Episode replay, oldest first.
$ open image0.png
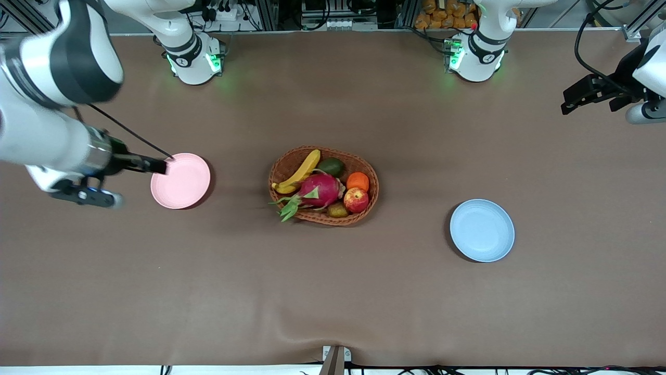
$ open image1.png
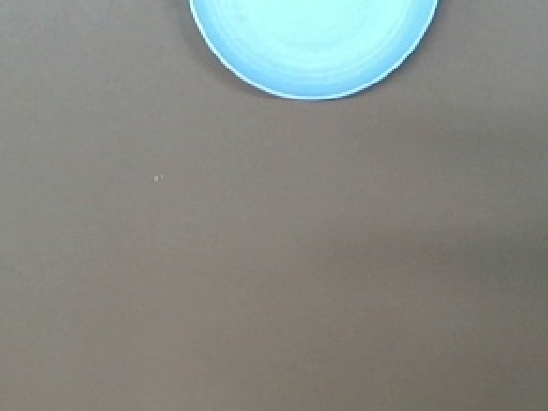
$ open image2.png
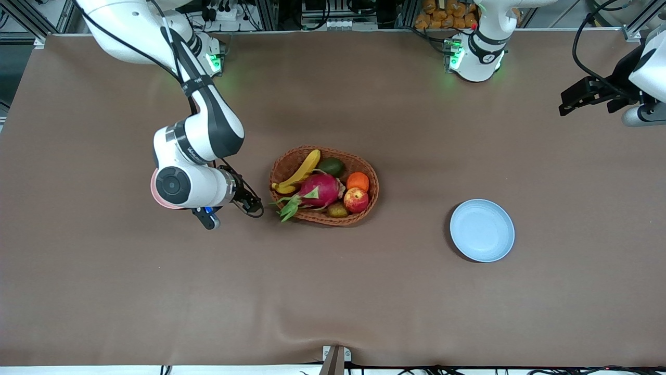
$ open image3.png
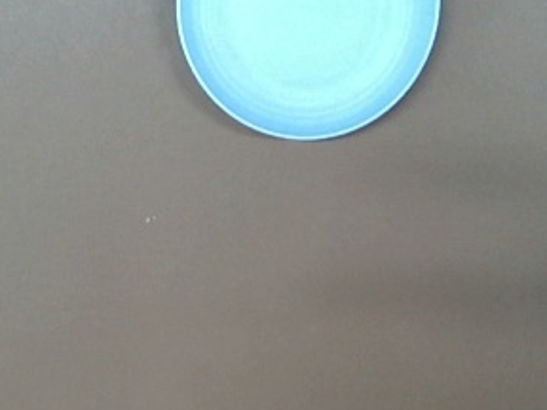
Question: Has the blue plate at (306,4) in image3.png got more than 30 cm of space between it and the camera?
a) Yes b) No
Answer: a

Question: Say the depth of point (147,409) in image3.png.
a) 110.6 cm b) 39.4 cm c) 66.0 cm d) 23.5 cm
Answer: c

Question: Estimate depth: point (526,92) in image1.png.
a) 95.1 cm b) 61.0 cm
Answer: b

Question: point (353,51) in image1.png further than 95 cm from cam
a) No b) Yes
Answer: a

